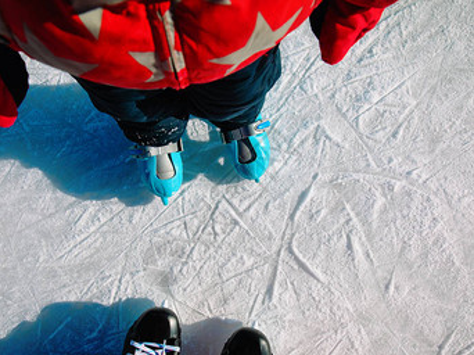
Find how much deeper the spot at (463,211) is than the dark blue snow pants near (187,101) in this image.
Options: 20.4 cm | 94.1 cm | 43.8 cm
20.4 cm
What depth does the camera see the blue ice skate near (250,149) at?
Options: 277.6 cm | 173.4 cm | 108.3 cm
108.3 cm
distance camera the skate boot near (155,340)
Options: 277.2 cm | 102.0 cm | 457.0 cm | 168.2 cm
102.0 cm
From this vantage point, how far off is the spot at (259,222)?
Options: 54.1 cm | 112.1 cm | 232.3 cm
112.1 cm
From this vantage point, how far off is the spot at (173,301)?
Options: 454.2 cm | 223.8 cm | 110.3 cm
110.3 cm
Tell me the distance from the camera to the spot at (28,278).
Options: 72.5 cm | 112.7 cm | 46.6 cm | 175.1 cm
112.7 cm
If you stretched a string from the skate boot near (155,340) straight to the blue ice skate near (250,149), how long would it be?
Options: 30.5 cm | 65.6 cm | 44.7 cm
44.7 cm
